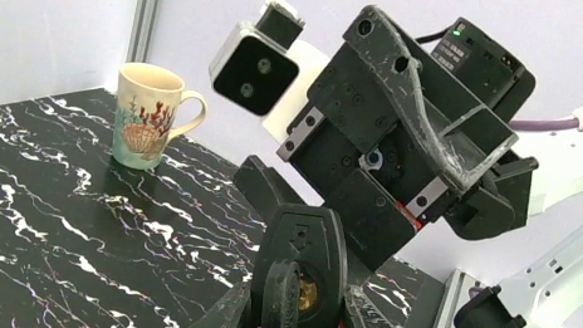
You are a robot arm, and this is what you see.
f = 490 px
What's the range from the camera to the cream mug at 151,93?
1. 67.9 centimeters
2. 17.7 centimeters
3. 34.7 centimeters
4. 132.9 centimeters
1
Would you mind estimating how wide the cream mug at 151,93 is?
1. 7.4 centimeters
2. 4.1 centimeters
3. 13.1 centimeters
3
